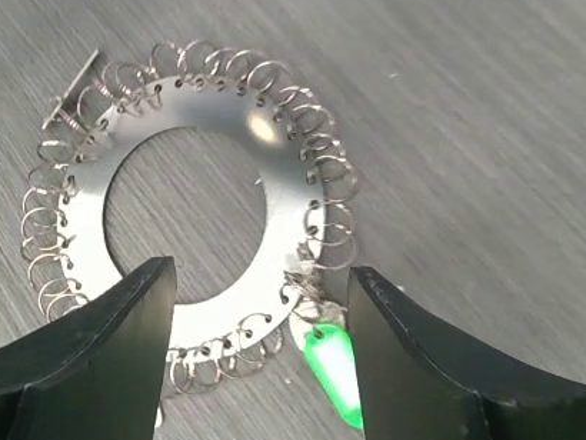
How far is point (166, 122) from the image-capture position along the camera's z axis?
27.6cm

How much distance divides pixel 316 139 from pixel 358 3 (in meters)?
0.07

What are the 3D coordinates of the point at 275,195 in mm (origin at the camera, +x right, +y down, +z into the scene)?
(-9, -12, 260)

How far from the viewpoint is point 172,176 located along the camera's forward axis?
27.3 cm

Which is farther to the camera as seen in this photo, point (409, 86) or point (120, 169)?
point (120, 169)

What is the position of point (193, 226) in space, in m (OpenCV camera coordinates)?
(-0.048, 0.003, 0.268)

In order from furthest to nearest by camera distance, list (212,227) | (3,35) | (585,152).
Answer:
(3,35) > (212,227) > (585,152)

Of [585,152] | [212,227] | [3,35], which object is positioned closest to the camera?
[585,152]

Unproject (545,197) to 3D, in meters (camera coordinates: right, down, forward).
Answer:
(0.104, -0.009, 0.234)

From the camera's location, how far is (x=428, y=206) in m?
0.24

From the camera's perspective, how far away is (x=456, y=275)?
0.24m

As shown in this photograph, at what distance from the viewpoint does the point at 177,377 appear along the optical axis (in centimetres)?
26.3

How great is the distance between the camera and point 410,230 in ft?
0.80

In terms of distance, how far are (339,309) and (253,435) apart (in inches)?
2.72

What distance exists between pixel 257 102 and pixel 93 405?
0.20m

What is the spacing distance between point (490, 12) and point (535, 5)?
0.059ft

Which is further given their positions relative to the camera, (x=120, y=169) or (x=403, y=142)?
(x=120, y=169)

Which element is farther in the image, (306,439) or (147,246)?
(147,246)

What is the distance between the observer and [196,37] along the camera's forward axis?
0.907 ft

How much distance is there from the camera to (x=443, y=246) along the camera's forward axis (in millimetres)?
241

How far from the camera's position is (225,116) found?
0.27m

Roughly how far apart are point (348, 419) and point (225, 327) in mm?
68

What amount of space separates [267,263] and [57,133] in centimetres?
13.5
